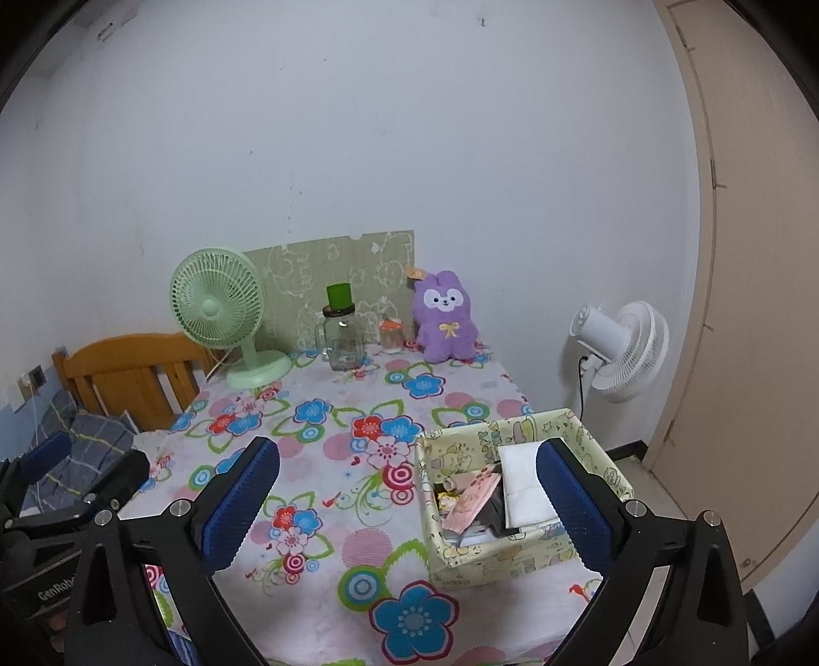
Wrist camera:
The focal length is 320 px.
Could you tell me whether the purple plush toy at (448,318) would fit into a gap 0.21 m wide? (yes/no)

Yes

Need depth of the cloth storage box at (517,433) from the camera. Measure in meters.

About 0.349 m

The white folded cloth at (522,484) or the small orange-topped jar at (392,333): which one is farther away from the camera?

The small orange-topped jar

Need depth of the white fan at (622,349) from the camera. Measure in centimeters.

About 68.2 cm

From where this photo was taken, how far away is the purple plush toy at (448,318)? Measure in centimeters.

About 69.8 cm

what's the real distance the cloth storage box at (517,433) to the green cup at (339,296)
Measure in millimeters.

About 458 mm

